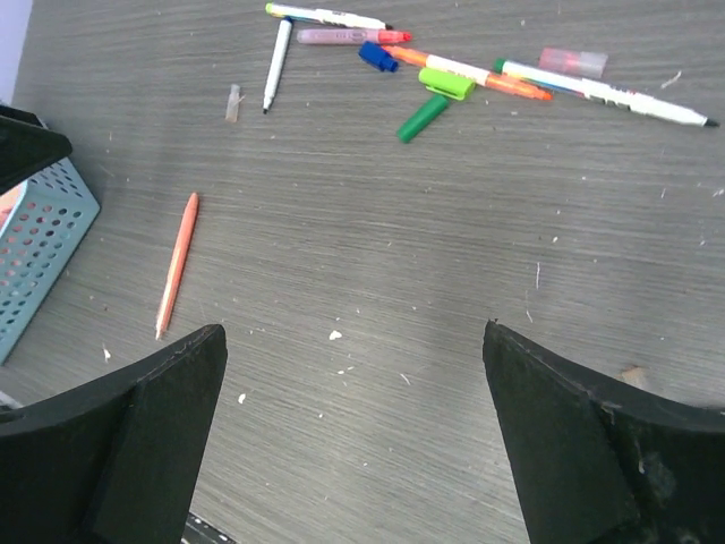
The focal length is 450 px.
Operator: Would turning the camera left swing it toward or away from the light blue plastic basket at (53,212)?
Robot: toward
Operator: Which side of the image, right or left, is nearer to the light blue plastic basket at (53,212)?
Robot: left
